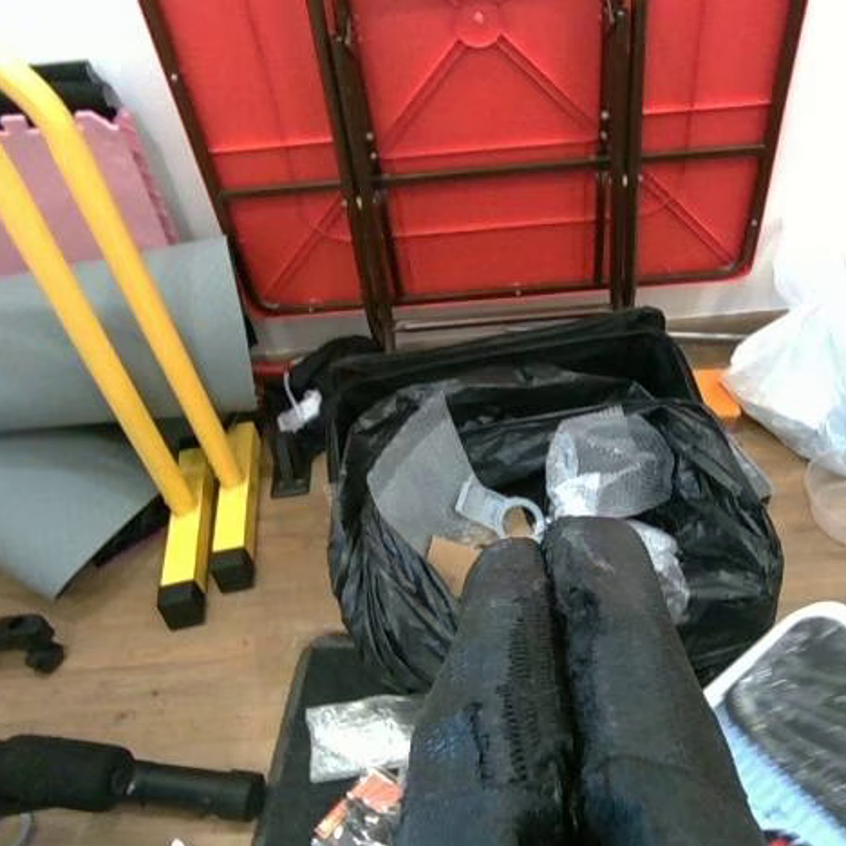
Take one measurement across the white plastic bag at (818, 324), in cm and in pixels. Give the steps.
Actual size ≈ 32.3 cm
Edges: (798, 453), (831, 250)
Apparent size = √((831 − 798)² + (453 − 250)²) = 206 px
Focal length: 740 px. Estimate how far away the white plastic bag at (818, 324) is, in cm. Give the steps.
Depth = focal length × actual size ÷ apparent size = 740 × 32.3 ÷ 206 = 116.0 cm
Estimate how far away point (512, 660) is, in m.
0.074
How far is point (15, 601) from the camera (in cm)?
111.1
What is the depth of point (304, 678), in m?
0.979
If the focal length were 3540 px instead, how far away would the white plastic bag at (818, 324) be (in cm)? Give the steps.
Depth = focal length × actual size ÷ apparent size = 3540 × 32.3 ÷ 206 = 555.1 cm
